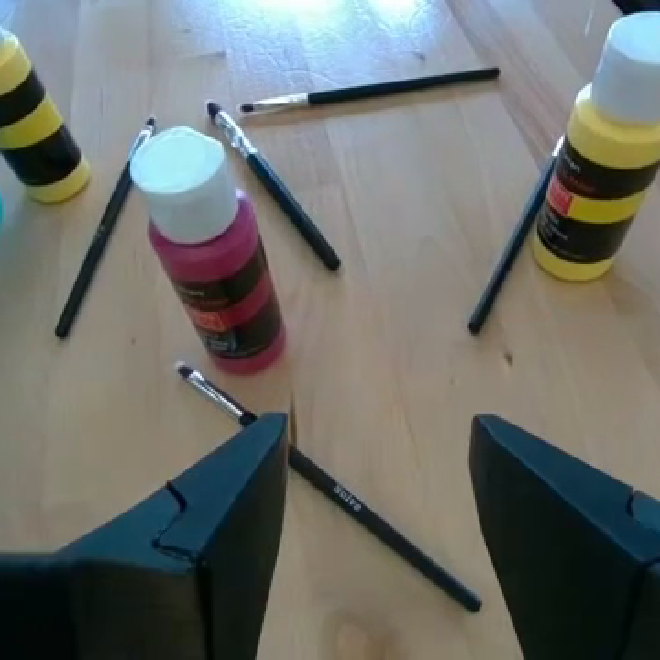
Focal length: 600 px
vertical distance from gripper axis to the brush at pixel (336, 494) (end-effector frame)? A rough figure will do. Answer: 7 cm down
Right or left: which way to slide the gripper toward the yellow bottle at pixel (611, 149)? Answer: right
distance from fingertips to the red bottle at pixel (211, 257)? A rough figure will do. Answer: 9 cm
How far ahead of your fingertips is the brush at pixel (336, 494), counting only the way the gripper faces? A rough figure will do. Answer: 8 cm
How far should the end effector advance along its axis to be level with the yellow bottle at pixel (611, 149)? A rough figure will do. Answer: 10 cm
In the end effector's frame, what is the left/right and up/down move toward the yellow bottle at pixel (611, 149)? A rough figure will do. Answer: 8 cm right / 5 cm up
